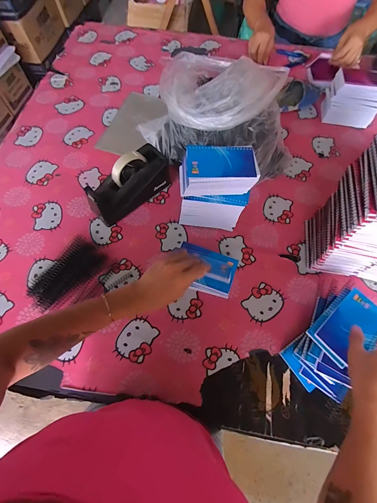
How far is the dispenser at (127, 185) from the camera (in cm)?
59.1
